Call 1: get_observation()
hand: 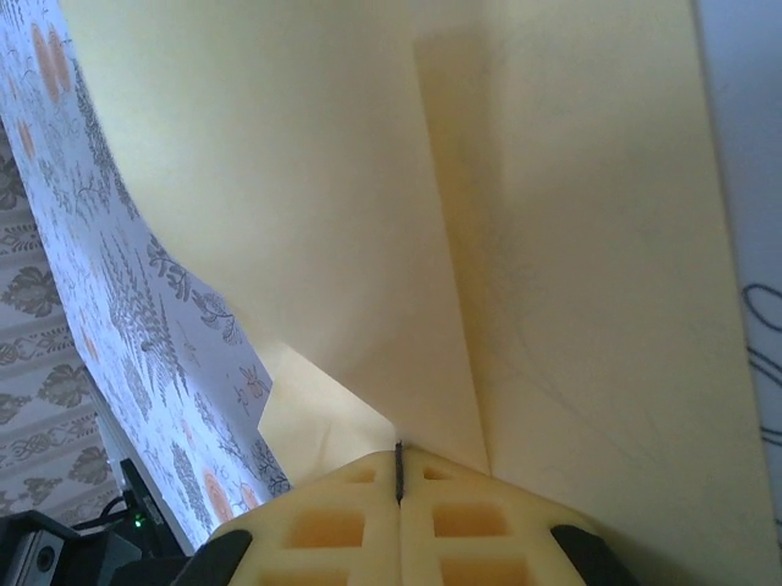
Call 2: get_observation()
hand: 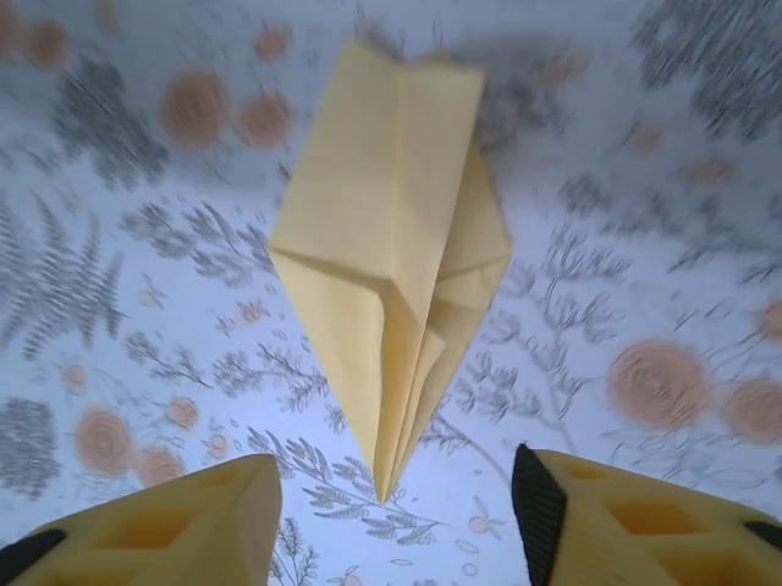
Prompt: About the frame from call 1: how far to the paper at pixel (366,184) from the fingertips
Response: 2.2 inches

